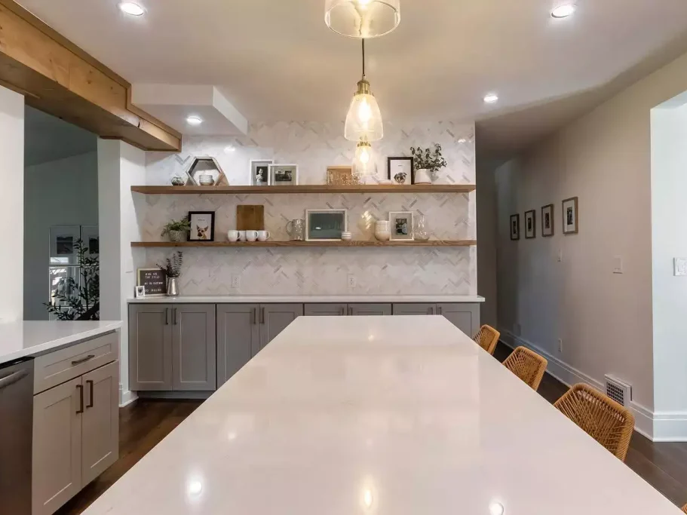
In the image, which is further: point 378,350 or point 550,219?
point 550,219

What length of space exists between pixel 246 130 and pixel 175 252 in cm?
135

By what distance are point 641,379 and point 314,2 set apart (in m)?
3.23

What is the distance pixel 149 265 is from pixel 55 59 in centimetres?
216

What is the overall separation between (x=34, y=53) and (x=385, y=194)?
2814 millimetres

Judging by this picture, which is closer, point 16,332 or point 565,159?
point 16,332

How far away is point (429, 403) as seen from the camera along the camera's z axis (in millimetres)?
1125

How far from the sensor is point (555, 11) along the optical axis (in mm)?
2241

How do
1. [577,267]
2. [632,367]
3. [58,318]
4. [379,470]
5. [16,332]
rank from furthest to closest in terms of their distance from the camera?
[58,318]
[577,267]
[632,367]
[16,332]
[379,470]

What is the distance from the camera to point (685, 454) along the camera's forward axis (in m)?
2.79

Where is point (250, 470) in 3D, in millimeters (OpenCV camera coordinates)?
(-160, 369, 777)

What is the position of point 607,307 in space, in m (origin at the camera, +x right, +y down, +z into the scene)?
(2.12, 0.40, 3.57)

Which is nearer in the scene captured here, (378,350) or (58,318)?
(378,350)

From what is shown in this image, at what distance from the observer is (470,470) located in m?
0.77

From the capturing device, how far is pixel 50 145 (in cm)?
526

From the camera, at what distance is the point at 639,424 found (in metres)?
3.14

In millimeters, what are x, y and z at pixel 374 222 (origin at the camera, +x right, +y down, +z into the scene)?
(296, -331, 4277)

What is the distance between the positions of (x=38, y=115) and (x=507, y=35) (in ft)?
13.4

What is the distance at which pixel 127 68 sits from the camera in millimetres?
3031

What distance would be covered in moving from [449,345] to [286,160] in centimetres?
296

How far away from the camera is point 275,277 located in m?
4.33

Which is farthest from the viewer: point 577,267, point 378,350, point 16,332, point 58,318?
point 58,318

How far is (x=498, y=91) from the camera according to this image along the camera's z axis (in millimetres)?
3390
